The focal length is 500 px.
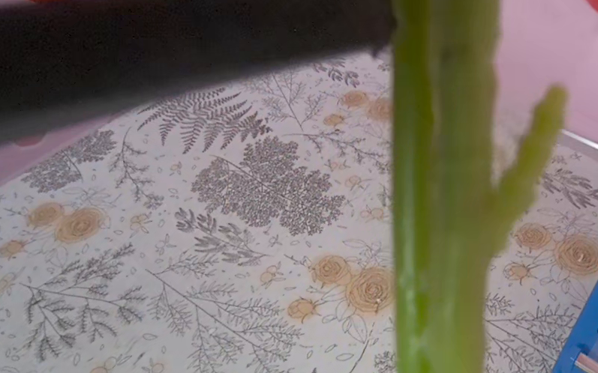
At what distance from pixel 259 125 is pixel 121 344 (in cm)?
25.2

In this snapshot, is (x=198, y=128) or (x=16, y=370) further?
(x=198, y=128)

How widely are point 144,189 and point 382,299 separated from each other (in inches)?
10.63

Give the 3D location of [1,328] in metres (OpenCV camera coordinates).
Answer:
(-0.221, 0.108, 0.469)

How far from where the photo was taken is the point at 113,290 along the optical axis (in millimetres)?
469

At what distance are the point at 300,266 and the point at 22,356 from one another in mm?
211

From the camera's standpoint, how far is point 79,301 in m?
0.469

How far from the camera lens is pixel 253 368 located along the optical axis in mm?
382

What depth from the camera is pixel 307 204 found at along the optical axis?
1.591 feet

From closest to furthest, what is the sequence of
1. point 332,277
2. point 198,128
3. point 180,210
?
point 332,277 → point 180,210 → point 198,128

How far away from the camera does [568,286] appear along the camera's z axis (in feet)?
1.164

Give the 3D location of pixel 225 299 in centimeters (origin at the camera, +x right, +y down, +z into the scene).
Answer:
(-5.4, 8.6, 43.3)

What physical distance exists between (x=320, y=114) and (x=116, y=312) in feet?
0.870

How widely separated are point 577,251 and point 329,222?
0.218m

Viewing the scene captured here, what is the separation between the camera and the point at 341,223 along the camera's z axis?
0.459m

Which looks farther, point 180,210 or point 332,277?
point 180,210

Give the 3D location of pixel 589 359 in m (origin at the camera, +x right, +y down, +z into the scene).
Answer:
(0.178, 0.100, 0.271)

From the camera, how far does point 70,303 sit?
1.543 ft

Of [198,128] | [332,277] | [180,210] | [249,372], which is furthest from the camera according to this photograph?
[198,128]

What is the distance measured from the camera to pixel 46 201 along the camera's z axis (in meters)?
0.569

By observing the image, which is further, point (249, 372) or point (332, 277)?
point (332, 277)

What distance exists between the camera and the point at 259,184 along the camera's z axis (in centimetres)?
51.9

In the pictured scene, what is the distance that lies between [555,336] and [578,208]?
0.421 feet
